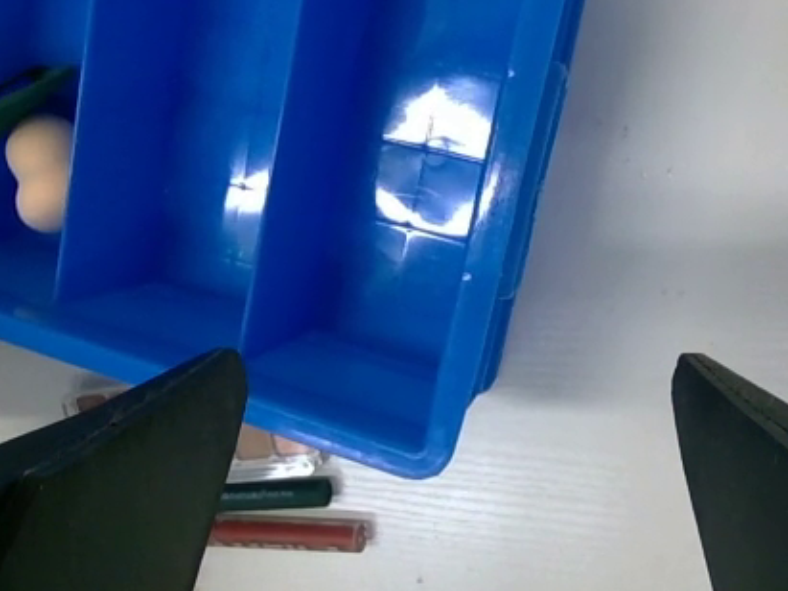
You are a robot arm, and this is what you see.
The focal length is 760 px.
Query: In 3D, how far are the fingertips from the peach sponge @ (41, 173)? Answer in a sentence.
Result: The Euclidean distance from the gripper fingertips to the peach sponge @ (41, 173) is 9.8 in.
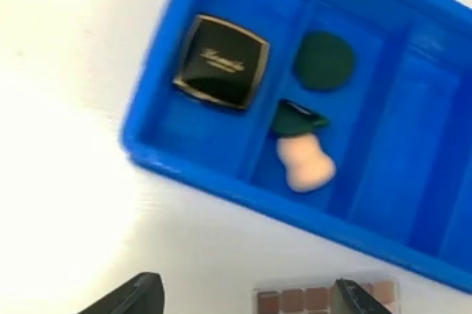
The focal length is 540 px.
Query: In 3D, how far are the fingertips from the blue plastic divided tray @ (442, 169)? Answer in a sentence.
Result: The Euclidean distance from the gripper fingertips to the blue plastic divided tray @ (442, 169) is 14.0 in.
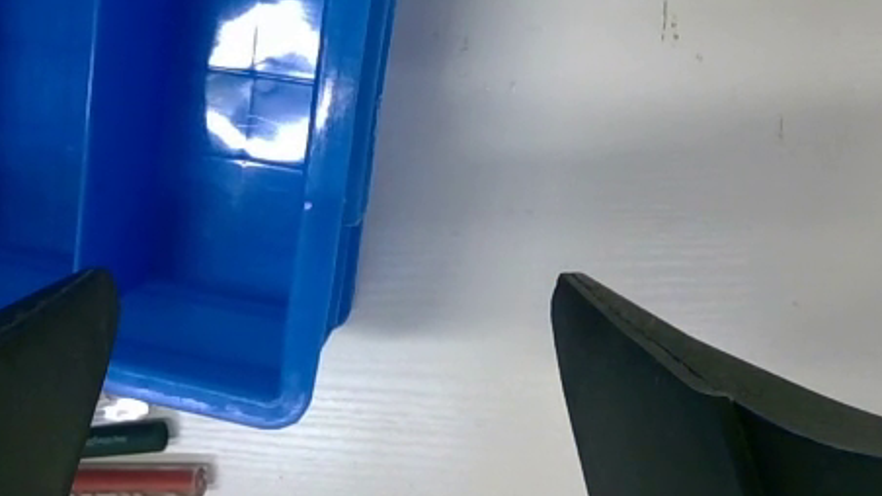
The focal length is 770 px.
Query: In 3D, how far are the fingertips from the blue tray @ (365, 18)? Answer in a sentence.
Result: The Euclidean distance from the gripper fingertips to the blue tray @ (365, 18) is 3.4 in.
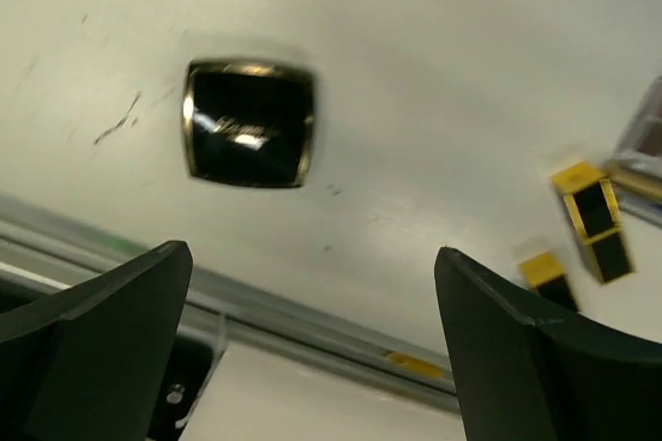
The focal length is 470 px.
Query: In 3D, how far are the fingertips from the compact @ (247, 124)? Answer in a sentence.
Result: The Euclidean distance from the gripper fingertips to the compact @ (247, 124) is 4.3 in.
